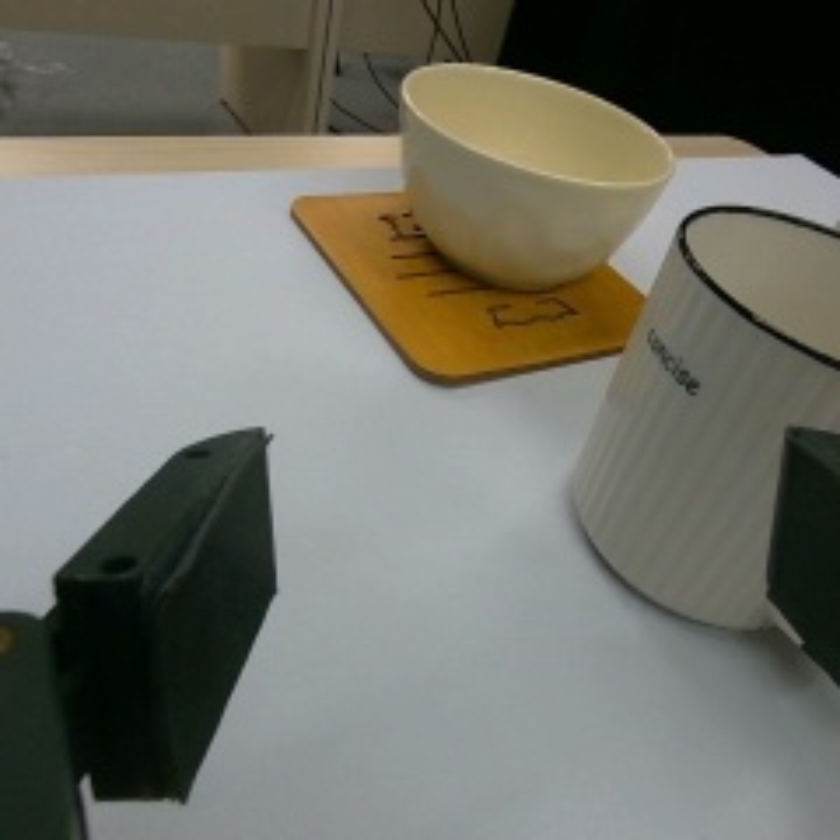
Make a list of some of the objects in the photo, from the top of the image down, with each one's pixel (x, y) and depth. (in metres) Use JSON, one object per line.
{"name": "cream bowl", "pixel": [516, 180], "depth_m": 0.279}
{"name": "brown wooden coaster", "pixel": [449, 327], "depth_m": 0.305}

